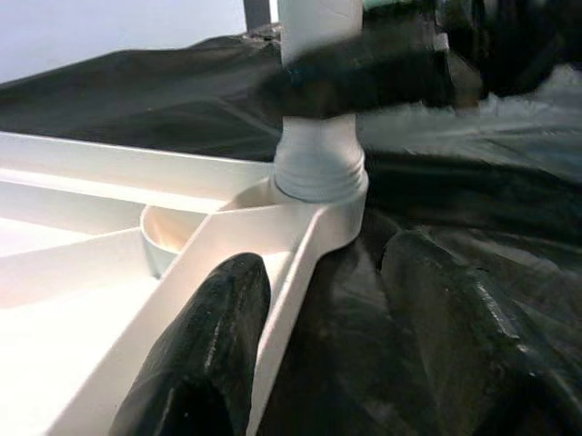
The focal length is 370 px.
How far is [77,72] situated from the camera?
42.7 centimetres

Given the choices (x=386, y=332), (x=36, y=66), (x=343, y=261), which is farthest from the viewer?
(x=36, y=66)

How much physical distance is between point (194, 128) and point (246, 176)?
12.0 cm

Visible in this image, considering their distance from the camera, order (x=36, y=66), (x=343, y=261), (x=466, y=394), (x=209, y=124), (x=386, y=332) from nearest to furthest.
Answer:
1. (x=466, y=394)
2. (x=386, y=332)
3. (x=343, y=261)
4. (x=209, y=124)
5. (x=36, y=66)

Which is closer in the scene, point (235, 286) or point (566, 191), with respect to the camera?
point (235, 286)

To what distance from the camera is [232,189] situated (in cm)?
21.6

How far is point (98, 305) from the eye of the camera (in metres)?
0.166

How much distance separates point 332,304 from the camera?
166 mm

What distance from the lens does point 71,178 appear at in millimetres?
239

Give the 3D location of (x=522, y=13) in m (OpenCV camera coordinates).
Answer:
(0.079, -0.072, 0.126)

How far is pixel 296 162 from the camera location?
183 millimetres

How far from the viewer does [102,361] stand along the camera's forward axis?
0.124 metres

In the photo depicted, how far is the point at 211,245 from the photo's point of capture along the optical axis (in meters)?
0.173

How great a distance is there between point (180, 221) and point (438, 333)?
0.141 m

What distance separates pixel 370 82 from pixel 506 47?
53 millimetres

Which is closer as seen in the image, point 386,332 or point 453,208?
point 386,332

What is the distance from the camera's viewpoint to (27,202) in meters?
0.210

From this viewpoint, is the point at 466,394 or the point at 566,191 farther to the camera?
the point at 566,191

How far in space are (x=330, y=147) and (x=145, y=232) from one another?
9.8cm

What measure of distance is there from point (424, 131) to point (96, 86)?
1.117ft

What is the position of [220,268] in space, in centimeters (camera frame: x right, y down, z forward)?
(-1.8, 1.2, 8.8)

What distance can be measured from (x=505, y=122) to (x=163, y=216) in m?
0.262

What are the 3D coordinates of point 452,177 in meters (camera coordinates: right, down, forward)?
(0.100, -0.027, 0.234)
